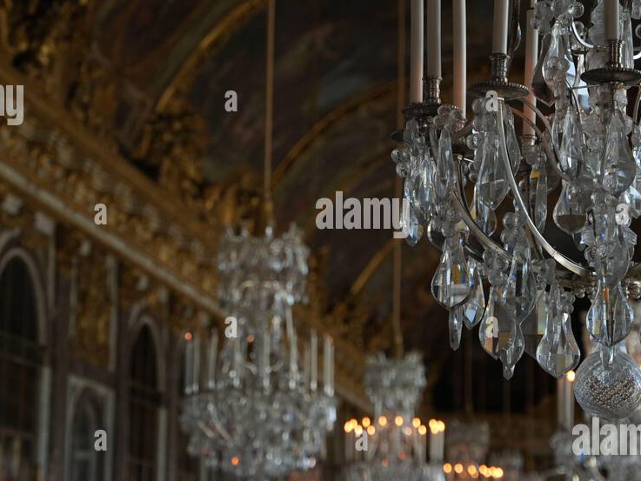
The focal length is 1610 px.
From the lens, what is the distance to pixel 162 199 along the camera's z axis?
21.6 m

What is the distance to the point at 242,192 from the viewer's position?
25.3 metres

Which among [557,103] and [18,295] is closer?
[557,103]

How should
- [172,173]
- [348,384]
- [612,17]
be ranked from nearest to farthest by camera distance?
1. [612,17]
2. [172,173]
3. [348,384]

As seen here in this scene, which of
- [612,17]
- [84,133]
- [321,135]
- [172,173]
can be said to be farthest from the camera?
[321,135]

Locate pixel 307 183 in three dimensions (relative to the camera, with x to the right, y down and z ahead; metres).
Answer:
(-0.23, -1.01, 28.28)

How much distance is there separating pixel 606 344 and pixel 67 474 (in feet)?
46.5

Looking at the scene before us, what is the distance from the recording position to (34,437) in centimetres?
1791

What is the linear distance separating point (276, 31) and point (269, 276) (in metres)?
10.7

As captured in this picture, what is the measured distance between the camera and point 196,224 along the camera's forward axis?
23543 millimetres

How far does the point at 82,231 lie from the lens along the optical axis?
19694 mm

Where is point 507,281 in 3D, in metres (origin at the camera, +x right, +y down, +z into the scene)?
(0.64, 0.14, 5.47)

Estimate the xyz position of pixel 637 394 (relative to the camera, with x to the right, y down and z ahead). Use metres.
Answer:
(1.09, 0.53, 5.50)

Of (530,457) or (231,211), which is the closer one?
(231,211)

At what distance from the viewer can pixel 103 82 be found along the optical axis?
19548 millimetres

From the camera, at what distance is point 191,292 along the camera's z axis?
81.6ft

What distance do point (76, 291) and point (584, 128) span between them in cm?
1495

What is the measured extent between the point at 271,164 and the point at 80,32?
28.6 feet

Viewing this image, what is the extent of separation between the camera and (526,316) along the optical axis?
551 centimetres

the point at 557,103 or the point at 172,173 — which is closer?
the point at 557,103

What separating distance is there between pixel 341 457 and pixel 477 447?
40.2 ft

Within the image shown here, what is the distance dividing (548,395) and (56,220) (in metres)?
29.3

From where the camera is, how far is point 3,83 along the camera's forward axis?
1632 centimetres
